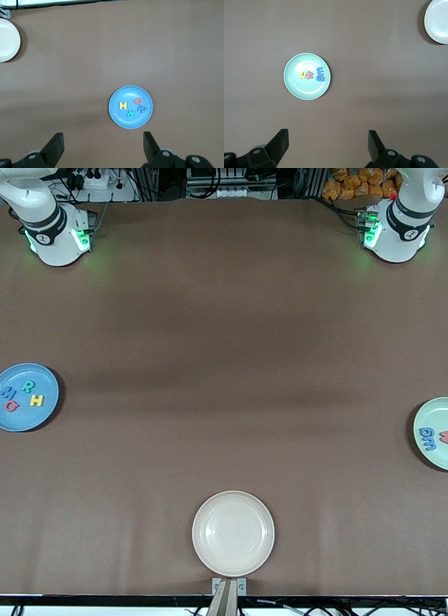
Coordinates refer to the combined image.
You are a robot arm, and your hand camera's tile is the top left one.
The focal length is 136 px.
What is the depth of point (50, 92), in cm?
63.8
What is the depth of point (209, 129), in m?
0.63
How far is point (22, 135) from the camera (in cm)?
64.8
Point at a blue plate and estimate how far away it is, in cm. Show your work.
Location: (122, 120)
Edges: (108, 107), (152, 107)
Size in the image = 152 − 108 = 44 px
Real size ≈ 19.9 cm
Depth = focal length × real size / size in the image = 136 × 19.9 / 44 = 61.5 cm
